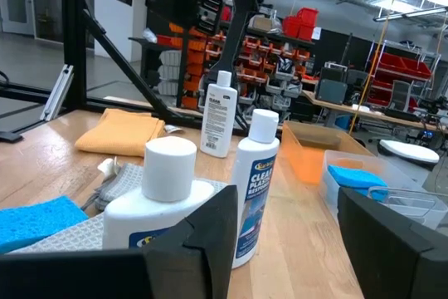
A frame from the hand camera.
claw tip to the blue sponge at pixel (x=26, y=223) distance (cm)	31.3
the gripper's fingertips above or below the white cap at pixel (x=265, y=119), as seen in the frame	below
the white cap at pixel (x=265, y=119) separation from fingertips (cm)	15.5
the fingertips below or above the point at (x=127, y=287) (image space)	above
